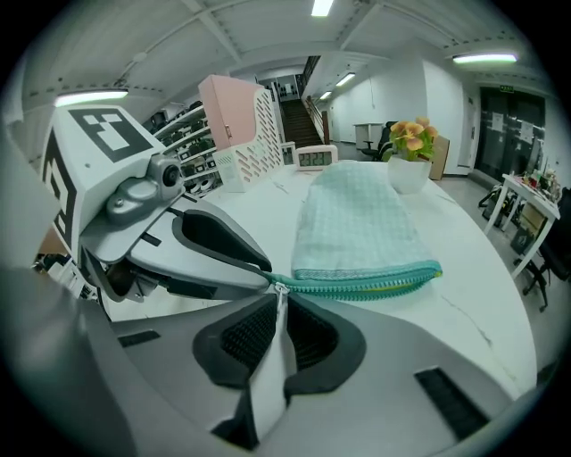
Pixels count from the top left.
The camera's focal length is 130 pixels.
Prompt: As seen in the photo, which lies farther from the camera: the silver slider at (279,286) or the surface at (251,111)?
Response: The surface at (251,111) is further away.

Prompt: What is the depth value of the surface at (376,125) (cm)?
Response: Roughly 243.4 centimetres from the viewpoint.

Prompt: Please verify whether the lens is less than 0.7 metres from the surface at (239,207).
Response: yes

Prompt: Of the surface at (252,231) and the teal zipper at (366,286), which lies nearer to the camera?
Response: The teal zipper at (366,286), it seems.

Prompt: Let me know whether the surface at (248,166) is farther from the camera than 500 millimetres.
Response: no

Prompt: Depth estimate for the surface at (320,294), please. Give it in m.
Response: 0.099 metres or so.

